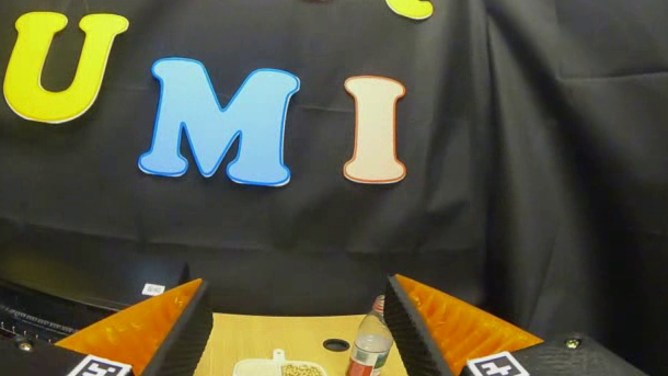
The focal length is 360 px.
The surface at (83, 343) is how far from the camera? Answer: 81 millimetres
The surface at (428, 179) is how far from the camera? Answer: 876 millimetres
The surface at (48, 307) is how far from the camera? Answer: 329 millimetres
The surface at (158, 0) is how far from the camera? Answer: 630 millimetres
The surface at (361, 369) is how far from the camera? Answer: 478 millimetres
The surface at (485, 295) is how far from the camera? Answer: 885 millimetres
